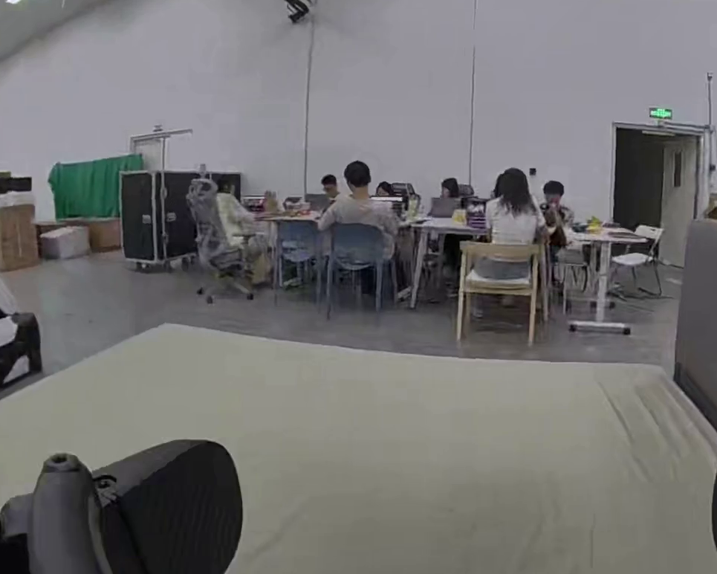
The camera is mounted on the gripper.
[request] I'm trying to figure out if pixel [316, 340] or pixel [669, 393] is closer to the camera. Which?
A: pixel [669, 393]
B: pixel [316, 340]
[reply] A
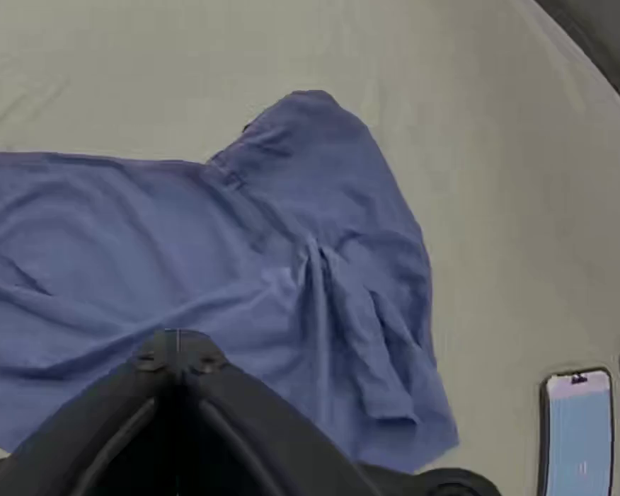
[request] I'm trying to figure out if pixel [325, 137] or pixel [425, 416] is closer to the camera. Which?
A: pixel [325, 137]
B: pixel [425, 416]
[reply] B
